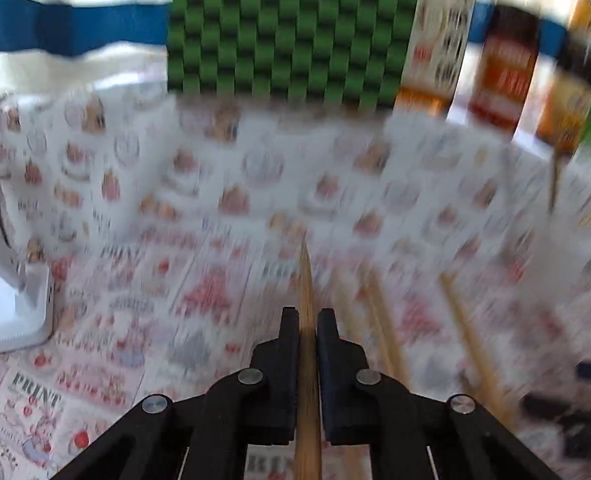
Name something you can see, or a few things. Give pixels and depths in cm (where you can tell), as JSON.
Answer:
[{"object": "wooden chopstick", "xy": [306, 384]}, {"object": "green checkered box", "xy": [290, 23], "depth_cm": 17.0}]

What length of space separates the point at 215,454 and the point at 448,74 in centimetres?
30.9

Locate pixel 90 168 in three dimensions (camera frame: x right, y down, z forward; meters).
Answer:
(-0.208, -0.072, 0.256)

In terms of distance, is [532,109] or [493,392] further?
[532,109]

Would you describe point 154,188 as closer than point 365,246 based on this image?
Yes

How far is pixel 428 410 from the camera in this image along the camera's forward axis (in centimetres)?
6.4

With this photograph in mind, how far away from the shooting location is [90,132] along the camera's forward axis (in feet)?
0.765

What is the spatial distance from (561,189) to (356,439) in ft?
1.227

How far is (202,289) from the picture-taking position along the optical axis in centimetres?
24.1

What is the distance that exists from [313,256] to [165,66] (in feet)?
0.810

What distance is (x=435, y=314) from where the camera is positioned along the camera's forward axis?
0.246 meters

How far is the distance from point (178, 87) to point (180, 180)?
9.1 cm

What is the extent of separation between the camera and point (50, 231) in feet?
0.975

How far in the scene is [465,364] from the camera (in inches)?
7.95

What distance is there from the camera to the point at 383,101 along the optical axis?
205 millimetres

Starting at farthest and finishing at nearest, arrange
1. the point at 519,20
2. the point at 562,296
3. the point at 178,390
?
the point at 562,296
the point at 519,20
the point at 178,390

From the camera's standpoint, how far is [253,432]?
63mm

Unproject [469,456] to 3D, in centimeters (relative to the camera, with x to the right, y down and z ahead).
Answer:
(3.5, 4.4, 4.3)
